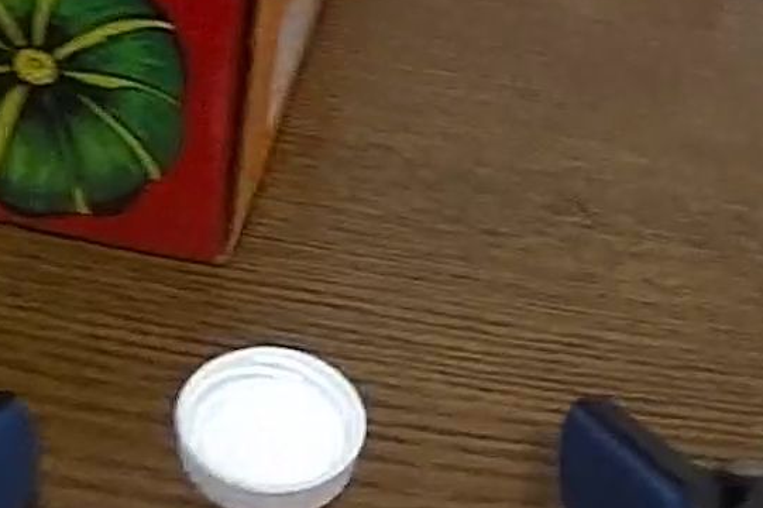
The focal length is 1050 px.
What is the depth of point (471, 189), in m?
0.235
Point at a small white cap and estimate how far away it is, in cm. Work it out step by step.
Position in the image: (271, 428)
Endpoints: (176, 433), (364, 433)
Size in the image = 364 - 176 = 188 px
Real size ≈ 3.0 cm
Depth = focal length · real size / size in the image = 1050 · 3.0 / 188 = 16.8 cm
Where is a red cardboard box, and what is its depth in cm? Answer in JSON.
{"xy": [52, 71], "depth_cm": 18.1}
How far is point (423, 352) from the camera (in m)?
0.192
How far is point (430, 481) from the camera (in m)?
0.168
